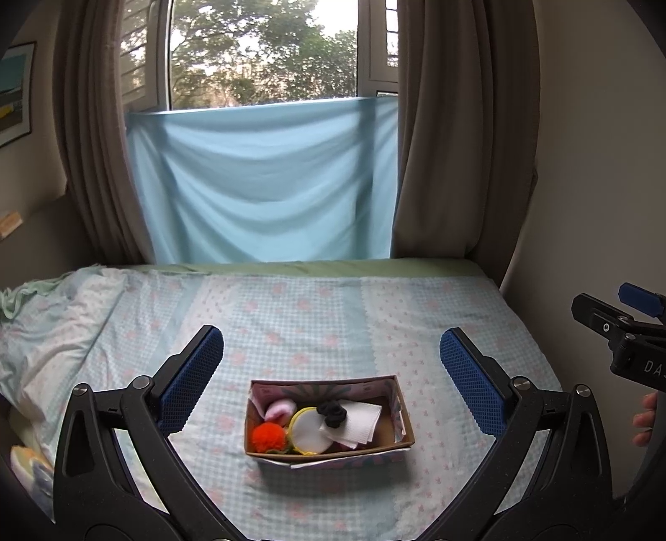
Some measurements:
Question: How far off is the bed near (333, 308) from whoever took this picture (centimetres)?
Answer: 82.0 cm

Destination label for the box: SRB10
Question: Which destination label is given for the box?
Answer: SRB10

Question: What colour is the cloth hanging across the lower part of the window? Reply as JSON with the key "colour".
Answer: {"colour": "light blue"}

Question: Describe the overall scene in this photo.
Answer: A bedroom is seen from behind a pair of black gripper jaws with blue textured pads. A small open box of assorted items sits on a bed with patterned bedding. Behind it is a window with drawn-back curtains, a cloth over its lower part and trees outside.

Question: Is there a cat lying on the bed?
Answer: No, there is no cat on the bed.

